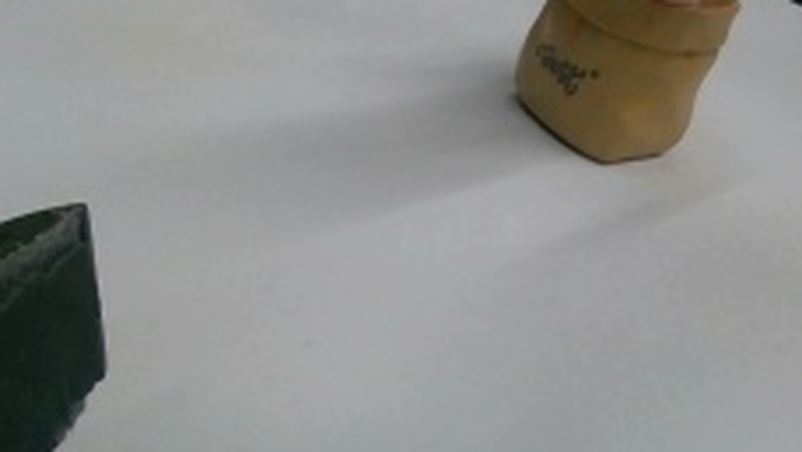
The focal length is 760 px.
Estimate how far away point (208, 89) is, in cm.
32.5
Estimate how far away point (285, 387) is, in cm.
20.3
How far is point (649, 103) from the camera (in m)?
0.324
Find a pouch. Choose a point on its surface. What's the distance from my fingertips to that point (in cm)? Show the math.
Where the fingertips would meet: at (471, 225), depth ≈ 11.2 cm
Pouch: at (621, 57), depth ≈ 31.4 cm
Ahead = object depth - fingertip depth = 31.4 - 11.2 = 20.2 cm
Right of the fingertips ≈ 8.2 cm
Down from the fingertips ≈ -5.7 cm
Straight-line distance = √(ahead² + right² + down²) = √(20.2² + 8.2² + (-5.7)²) = 22.5 cm
